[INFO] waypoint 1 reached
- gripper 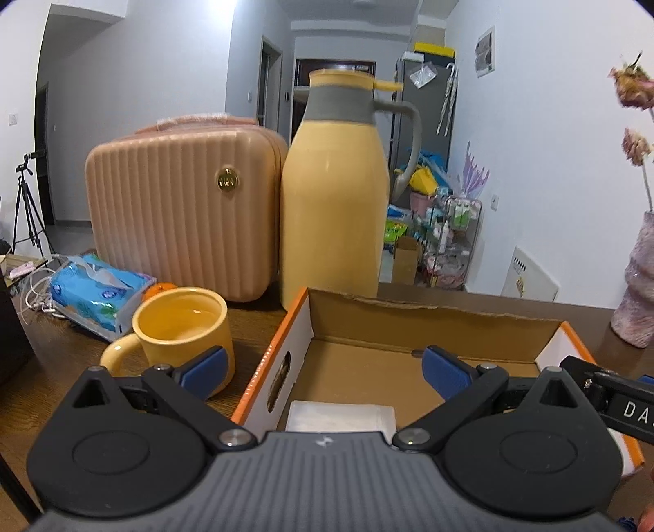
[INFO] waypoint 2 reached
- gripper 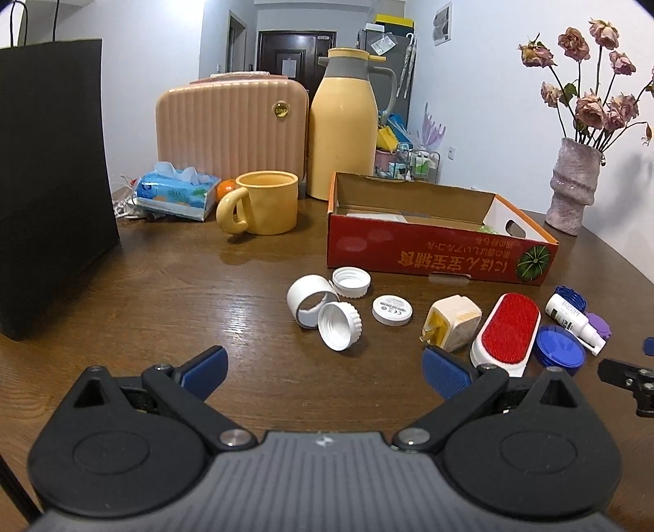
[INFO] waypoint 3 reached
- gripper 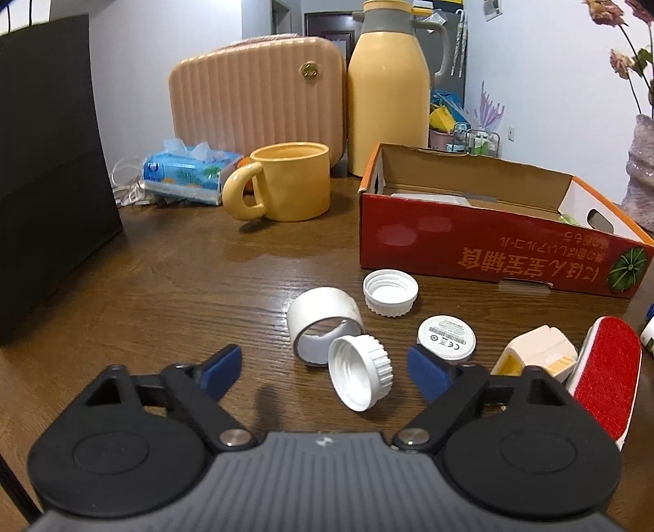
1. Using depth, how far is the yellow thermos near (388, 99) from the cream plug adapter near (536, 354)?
around 16.0in
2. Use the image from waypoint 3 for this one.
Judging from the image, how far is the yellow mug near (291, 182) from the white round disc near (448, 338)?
around 9.0in
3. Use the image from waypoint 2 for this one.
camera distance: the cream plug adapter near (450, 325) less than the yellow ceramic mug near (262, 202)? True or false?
true
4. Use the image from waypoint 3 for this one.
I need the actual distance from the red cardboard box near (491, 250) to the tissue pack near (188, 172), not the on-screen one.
around 14.9in
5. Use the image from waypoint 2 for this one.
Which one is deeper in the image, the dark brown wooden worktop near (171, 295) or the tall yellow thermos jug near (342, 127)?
the tall yellow thermos jug
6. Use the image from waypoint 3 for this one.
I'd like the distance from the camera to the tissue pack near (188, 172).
around 14.8in
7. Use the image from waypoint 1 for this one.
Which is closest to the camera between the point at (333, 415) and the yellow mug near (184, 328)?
the point at (333, 415)
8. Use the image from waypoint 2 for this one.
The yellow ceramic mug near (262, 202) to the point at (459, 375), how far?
around 14.4in
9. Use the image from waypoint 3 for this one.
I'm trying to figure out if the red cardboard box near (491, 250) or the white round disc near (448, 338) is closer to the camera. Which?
the white round disc
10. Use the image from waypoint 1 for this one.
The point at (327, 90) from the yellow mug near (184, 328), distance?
around 12.1in
